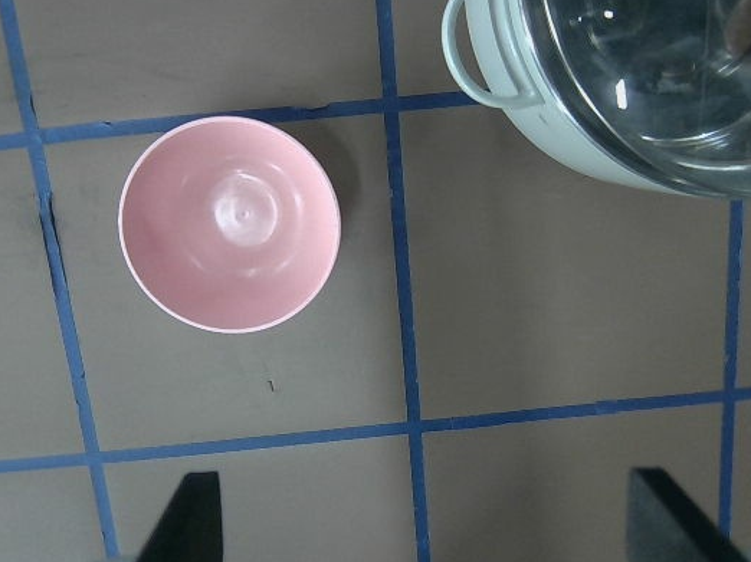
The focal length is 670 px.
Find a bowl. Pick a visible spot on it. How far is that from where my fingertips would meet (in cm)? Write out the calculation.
Where the fingertips would meet: at (419, 485), depth ≈ 16.0 cm
Bowl: at (230, 223), depth ≈ 45.1 cm
Forward = object depth − fingertip depth = 45.1 − 16.0 = 29.1 cm
Right of the fingertips ≈ -10.6 cm
Down from the fingertips ≈ -7.2 cm
Distance = √(forward² + right² + down²) = √(29.1² + (-10.6)² + (-7.2)²) = 31.8 cm
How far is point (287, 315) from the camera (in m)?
0.415
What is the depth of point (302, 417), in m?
0.494
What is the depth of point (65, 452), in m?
0.494
